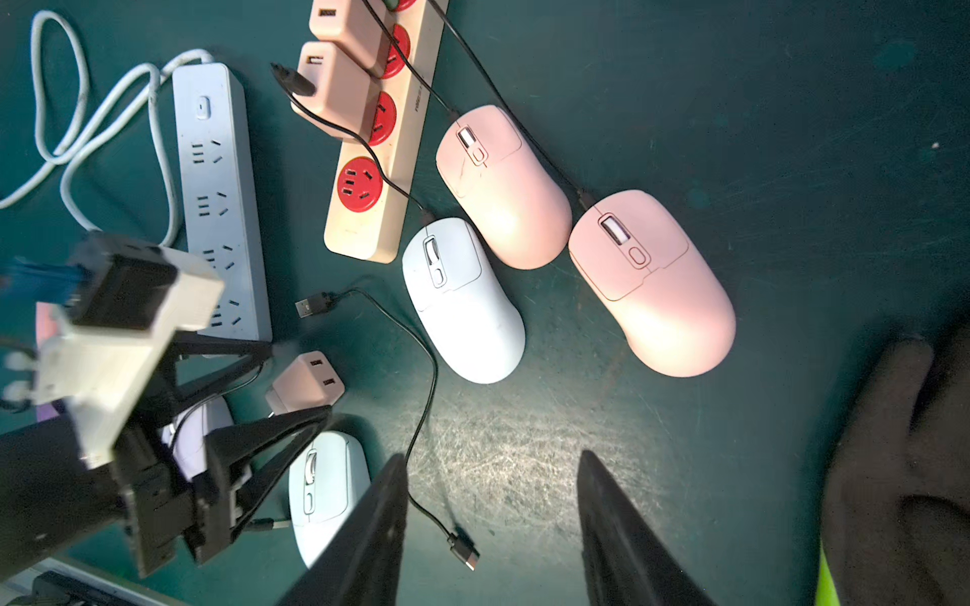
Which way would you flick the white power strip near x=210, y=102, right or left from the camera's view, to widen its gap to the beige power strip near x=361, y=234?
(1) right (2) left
(2)
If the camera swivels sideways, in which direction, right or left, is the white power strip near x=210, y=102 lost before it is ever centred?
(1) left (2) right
(2)
